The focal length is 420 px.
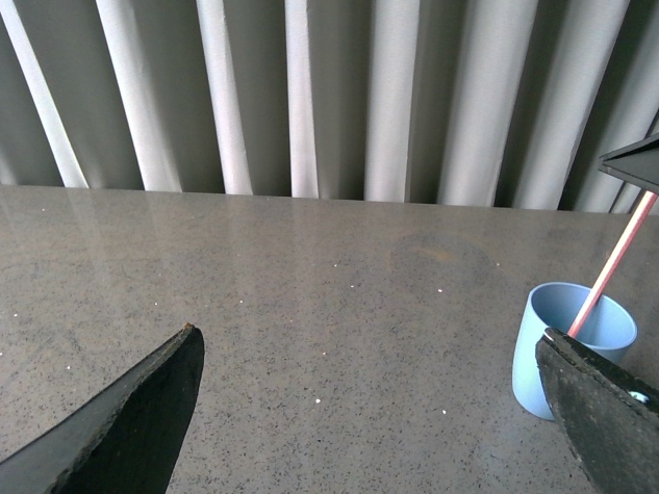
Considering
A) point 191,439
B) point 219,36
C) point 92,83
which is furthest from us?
point 92,83

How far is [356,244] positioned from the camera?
61.8 cm

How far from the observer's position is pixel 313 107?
0.625m

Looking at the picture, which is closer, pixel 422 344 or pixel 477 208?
pixel 422 344

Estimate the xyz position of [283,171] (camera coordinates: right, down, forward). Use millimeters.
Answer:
(-83, -137, 752)

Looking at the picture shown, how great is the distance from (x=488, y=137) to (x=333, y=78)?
0.262 meters

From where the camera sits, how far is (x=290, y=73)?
2.004 ft

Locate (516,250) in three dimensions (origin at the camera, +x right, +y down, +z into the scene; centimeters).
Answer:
(27.5, 0.5, 60.8)

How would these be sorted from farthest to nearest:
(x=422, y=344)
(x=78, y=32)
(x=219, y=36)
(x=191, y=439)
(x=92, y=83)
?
(x=92, y=83), (x=78, y=32), (x=219, y=36), (x=422, y=344), (x=191, y=439)

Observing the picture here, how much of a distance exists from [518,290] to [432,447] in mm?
264

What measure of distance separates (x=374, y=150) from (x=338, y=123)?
0.074 metres

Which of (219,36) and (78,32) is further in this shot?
(78,32)

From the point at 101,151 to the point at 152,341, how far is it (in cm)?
46.1

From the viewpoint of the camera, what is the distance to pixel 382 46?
0.590 meters

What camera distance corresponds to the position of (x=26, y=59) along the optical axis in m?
0.632

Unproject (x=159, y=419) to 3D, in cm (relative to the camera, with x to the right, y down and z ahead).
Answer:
(-3.3, 3.3, 7.9)

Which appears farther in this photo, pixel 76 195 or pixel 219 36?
pixel 76 195

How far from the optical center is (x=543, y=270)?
0.561 meters

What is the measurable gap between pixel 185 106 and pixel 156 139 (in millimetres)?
74

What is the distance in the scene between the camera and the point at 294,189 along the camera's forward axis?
0.746 meters

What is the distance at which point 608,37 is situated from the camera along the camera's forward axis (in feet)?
1.835

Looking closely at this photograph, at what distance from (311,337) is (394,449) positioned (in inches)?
5.85

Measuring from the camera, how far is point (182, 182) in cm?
75.0
